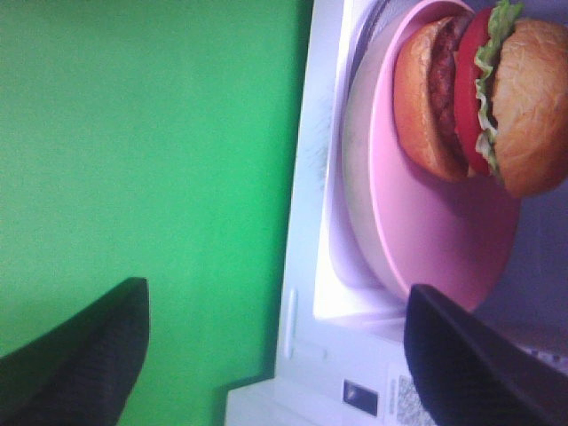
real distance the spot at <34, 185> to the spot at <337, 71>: 0.162 meters
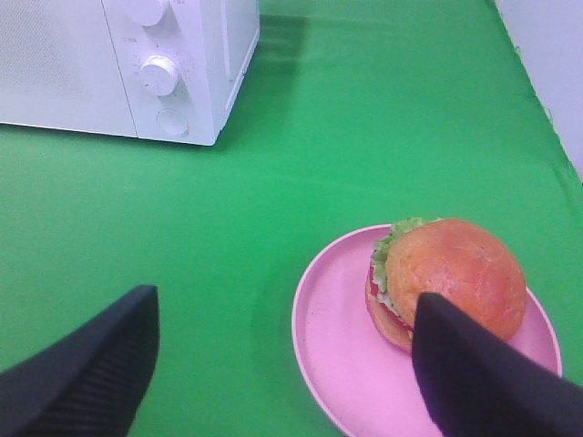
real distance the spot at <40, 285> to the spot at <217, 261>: 0.156 meters
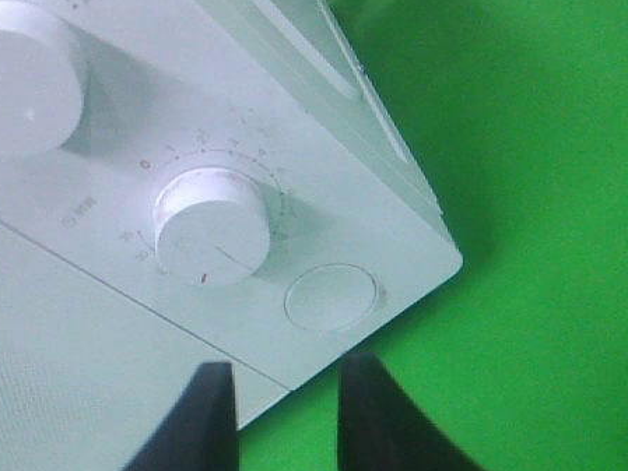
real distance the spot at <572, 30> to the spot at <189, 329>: 0.228 meters
